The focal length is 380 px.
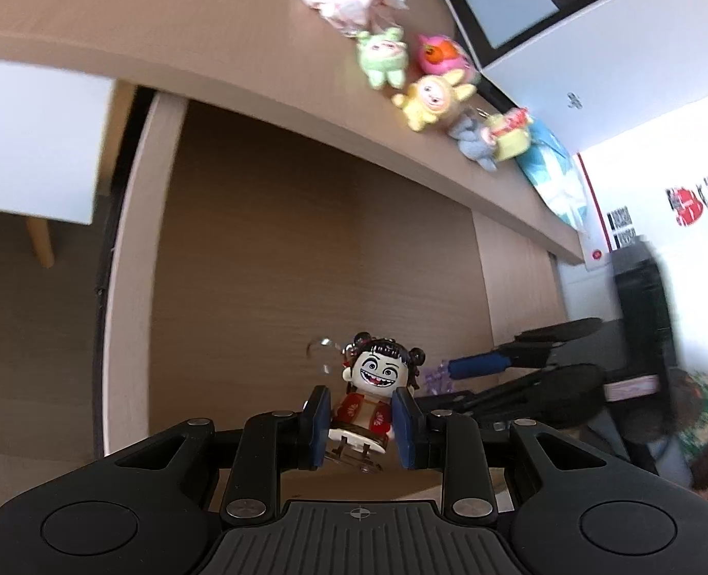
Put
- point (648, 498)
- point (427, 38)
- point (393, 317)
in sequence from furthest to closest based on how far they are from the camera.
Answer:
1. point (393, 317)
2. point (427, 38)
3. point (648, 498)

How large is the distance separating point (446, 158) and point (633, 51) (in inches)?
9.54

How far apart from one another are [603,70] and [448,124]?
196 millimetres

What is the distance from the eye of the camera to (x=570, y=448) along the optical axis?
0.246ft

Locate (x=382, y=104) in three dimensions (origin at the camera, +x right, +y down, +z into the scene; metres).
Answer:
(0.017, -0.115, 0.221)

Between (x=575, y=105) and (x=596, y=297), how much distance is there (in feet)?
0.708

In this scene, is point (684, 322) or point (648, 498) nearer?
point (648, 498)

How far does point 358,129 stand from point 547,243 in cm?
24.9

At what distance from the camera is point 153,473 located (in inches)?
2.55

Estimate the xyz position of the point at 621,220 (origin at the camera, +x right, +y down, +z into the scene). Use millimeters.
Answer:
(301, -82, 351)

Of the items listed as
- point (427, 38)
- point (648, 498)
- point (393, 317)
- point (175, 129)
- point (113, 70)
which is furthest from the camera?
point (393, 317)

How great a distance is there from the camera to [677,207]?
0.294 m

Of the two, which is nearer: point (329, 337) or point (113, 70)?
point (113, 70)

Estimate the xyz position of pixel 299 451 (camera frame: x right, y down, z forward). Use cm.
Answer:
(-1.5, 4.4, 9.5)

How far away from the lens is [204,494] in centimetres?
7.6

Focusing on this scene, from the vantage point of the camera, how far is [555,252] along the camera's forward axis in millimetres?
371

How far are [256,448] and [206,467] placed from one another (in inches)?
0.59

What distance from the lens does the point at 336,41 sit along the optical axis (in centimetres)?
21.2

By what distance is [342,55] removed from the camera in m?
0.211

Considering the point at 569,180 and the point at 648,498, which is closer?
the point at 648,498

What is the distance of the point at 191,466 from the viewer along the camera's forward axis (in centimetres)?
7.1

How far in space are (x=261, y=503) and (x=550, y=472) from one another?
0.058 m

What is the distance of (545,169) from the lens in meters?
0.316
